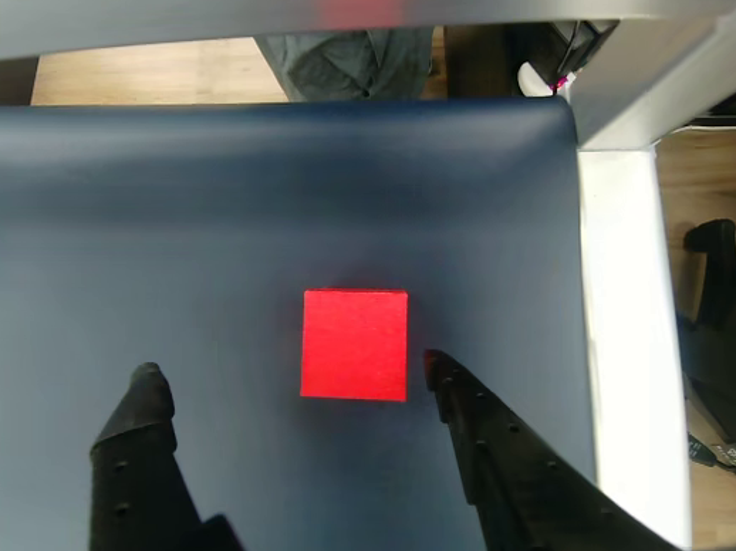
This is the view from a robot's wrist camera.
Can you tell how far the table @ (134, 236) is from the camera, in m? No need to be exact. 0.18 m
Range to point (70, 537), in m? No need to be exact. 0.18 m
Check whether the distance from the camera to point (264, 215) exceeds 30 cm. no
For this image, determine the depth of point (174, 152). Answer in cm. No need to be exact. 18 cm
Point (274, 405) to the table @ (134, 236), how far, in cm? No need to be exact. 11 cm
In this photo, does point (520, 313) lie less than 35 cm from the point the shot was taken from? yes
